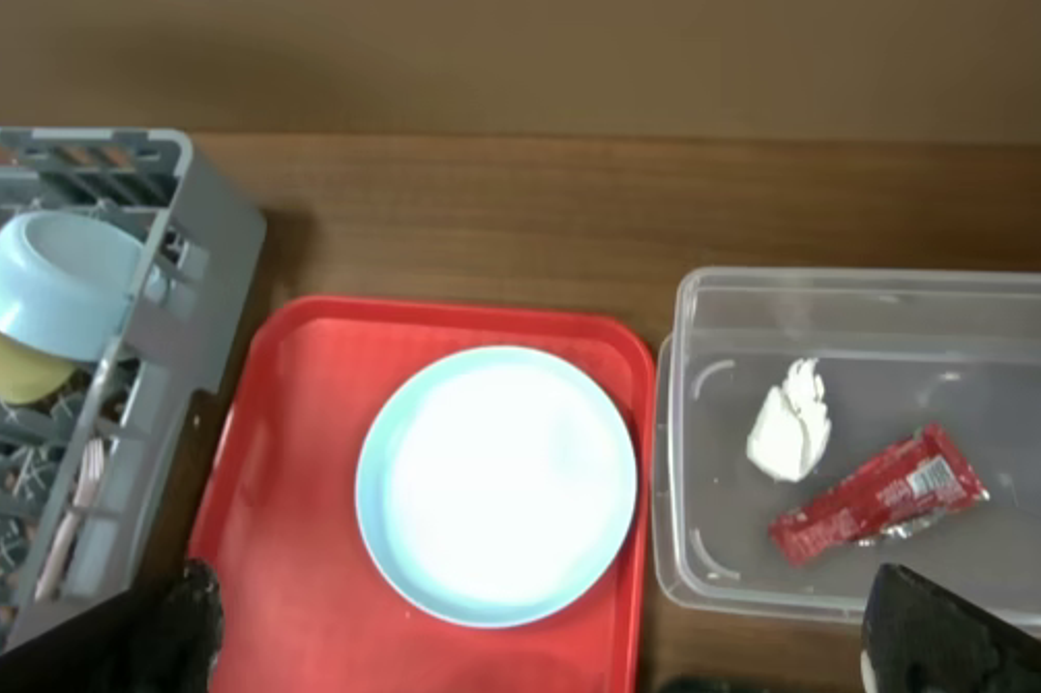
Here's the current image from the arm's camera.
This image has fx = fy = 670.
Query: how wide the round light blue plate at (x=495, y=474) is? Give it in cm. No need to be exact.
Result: It's about 19 centimeters across.
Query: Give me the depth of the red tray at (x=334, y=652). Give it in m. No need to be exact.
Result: I'd say 0.42 meters.
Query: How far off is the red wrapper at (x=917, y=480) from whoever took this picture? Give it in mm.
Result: I'd estimate 415 millimeters.
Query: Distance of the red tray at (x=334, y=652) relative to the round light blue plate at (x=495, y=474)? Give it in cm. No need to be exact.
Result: That's roughly 15 centimeters.
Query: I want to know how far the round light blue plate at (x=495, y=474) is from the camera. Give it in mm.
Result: 458 millimeters from the camera.
